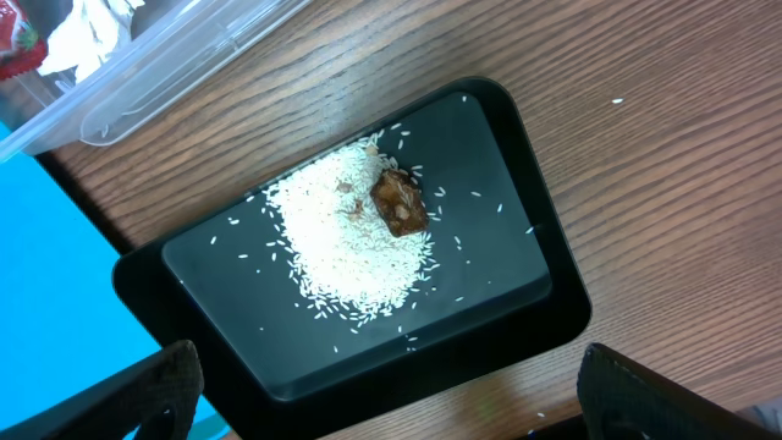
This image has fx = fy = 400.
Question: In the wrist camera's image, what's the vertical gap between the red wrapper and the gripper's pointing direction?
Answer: 6.7cm up

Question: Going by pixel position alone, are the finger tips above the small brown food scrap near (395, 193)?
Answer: no

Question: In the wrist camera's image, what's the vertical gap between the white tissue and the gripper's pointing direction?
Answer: 7.3cm up

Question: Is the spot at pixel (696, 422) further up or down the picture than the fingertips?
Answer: down

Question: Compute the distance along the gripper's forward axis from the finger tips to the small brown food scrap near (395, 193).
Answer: 16.1cm

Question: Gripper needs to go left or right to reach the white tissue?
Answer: left

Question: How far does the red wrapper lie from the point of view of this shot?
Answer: 21.5cm

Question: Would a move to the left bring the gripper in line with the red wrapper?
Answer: yes

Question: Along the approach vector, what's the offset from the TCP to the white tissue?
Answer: 16.3cm

